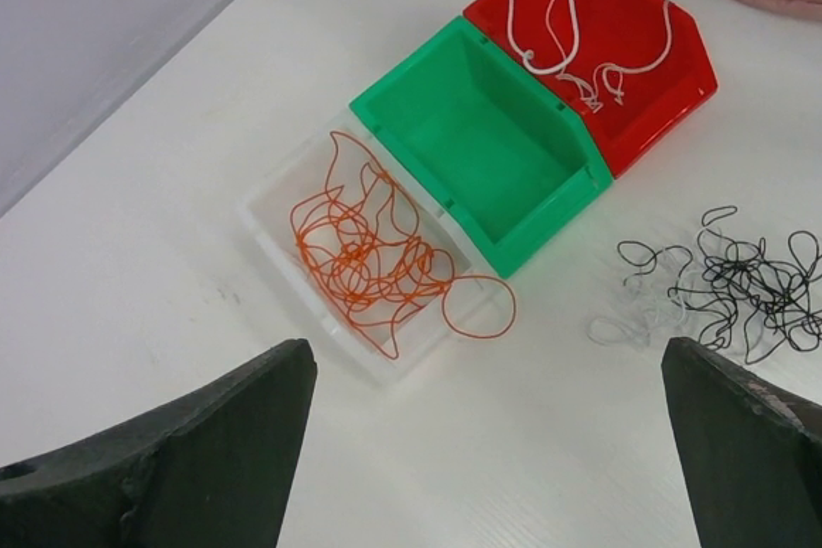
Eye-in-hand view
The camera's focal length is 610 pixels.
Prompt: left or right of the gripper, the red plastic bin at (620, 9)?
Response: I'm going with right.

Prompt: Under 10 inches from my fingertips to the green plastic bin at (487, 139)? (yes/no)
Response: No

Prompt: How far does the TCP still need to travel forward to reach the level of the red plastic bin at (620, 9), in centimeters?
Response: 41.3 centimeters more.

